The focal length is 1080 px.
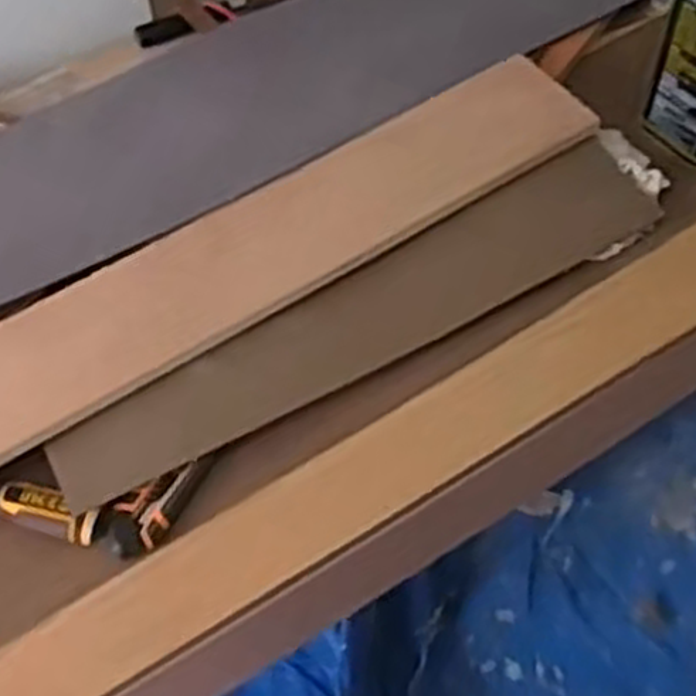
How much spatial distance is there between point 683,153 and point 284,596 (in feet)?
1.838

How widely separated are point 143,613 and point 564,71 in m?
0.667

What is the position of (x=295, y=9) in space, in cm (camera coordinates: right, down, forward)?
(-5.6, -36.4, 113.1)

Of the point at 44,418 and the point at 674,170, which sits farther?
the point at 674,170

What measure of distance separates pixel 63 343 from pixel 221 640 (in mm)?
272

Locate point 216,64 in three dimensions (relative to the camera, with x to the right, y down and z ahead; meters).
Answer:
(-0.138, -0.296, 1.102)

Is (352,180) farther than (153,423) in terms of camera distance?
Yes

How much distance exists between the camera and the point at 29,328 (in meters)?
0.910

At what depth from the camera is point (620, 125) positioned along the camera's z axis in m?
1.055

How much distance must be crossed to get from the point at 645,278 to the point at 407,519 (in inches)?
11.76

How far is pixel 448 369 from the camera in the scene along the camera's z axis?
932 millimetres

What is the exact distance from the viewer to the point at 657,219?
0.987 m

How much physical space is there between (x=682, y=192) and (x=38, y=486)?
2.057ft

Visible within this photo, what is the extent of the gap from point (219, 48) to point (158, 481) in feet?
1.599

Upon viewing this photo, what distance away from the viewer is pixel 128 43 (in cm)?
111.9

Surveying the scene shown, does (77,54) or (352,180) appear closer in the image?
(352,180)

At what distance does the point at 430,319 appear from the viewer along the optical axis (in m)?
0.941

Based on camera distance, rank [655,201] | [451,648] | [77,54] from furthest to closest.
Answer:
[451,648]
[77,54]
[655,201]

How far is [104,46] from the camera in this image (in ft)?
3.676

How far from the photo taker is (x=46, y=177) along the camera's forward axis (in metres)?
1.044

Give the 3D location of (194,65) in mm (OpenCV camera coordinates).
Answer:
(-160, -294, 1100)

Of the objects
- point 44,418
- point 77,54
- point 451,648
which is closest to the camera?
point 44,418

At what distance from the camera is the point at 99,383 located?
0.895 metres
